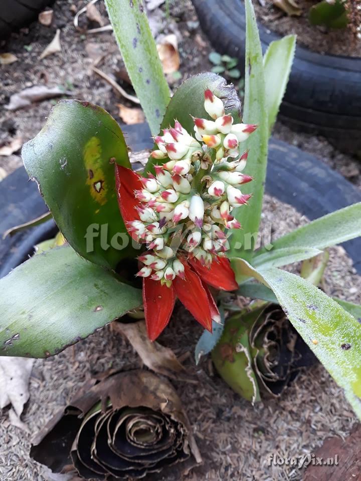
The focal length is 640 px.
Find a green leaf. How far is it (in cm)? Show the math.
Location: (81, 177)
Endpoints: (63, 100), (100, 264)
Span in pixels = sqrt((100 - 63)^2 + (264 - 100)^2) = 168 px
Actual span ≈ 11.7 cm
Distance from the camera = focal length * actual span / span in pixels = 640 * 11.7 / 168 = 44.6 cm
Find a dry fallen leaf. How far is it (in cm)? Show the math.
Location: (150, 349)
Endpoints: (115, 321), (181, 376)
Span in pixels = sqrt((181 - 115)^2 + (376 - 321)^2) = 86 px
Actual span ≈ 7.4 cm
Distance from the camera = focal length * actual span / span in pixels = 640 * 7.4 / 86 = 55.1 cm
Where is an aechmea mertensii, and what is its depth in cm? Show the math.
Location: (187, 214)
Endpoints: (155, 338), (207, 89)
Span in pixels = sqrt((207 - 155)^2 + (338 - 89)^2) = 254 px
Actual span ≈ 16.7 cm
Distance from the camera = focal length * actual span / span in pixels = 640 * 16.7 / 254 = 42.1 cm
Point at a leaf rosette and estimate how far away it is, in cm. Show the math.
Location: (119, 432)
Endpoints: (33, 444), (188, 423)
Span in pixels = sqrt((188 - 33)^2 + (444 - 423)^2) = 156 px
Actual span ≈ 12.8 cm
Distance from the camera = focal length * actual span / span in pixels = 640 * 12.8 / 156 = 52.5 cm
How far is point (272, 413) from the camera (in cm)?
58.9
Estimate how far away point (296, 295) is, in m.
0.443
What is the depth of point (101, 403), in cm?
53.5
